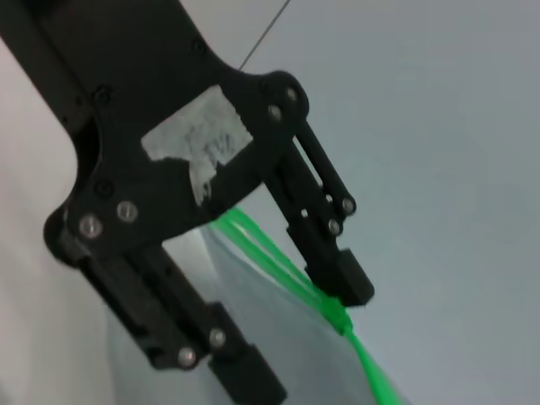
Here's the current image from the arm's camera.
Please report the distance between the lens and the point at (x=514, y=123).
39.7 centimeters.

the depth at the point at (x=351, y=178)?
48.8 centimeters.

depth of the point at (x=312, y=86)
51.1 centimeters.

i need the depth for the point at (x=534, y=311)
39.3 centimeters.

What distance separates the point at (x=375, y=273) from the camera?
47.8 centimeters.

